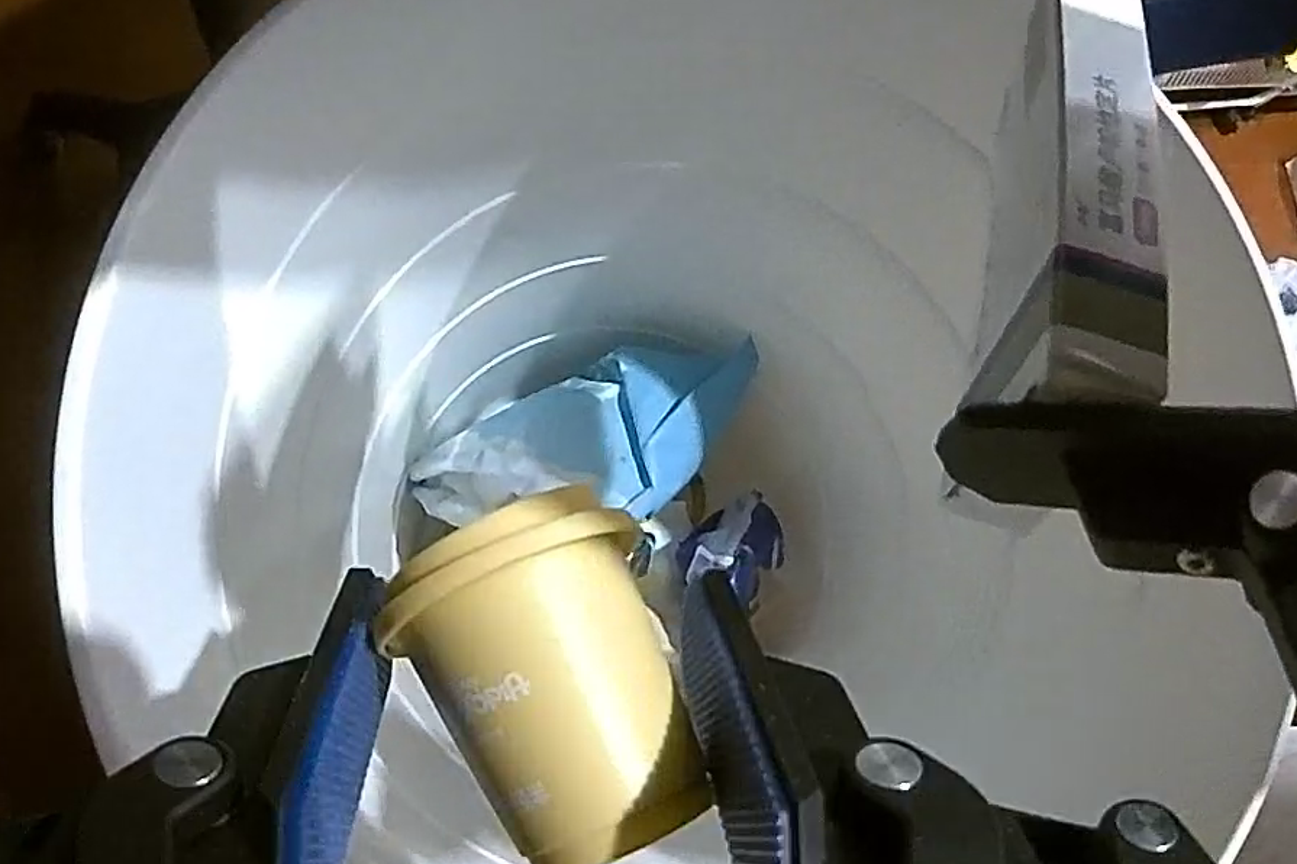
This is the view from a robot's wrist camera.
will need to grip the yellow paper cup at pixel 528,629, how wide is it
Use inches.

1.0

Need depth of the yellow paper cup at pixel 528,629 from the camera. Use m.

0.093

